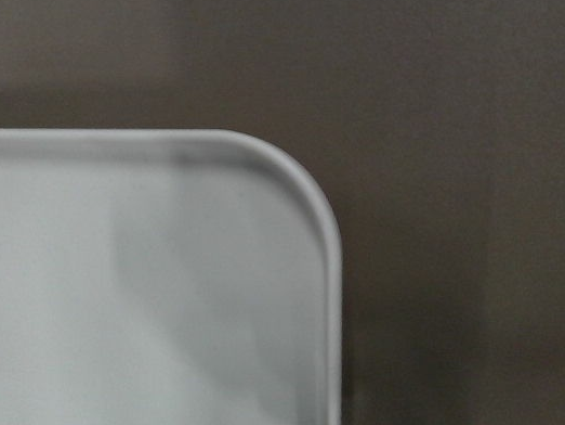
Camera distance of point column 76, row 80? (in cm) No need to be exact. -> 18 centimetres.
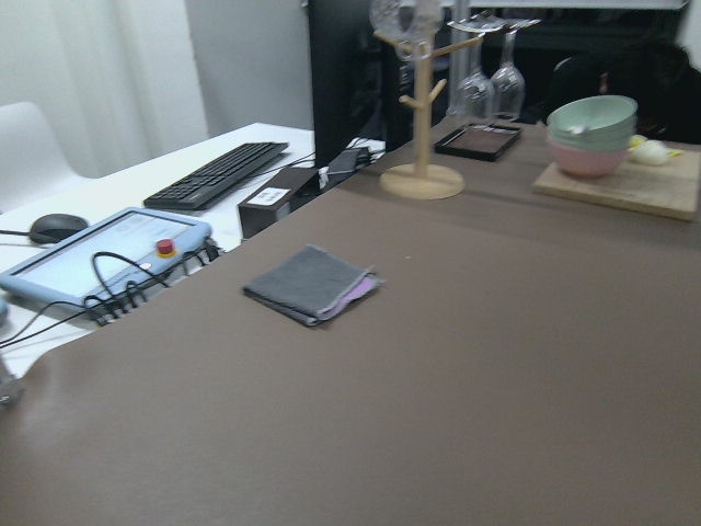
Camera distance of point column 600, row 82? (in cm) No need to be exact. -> 133 centimetres.
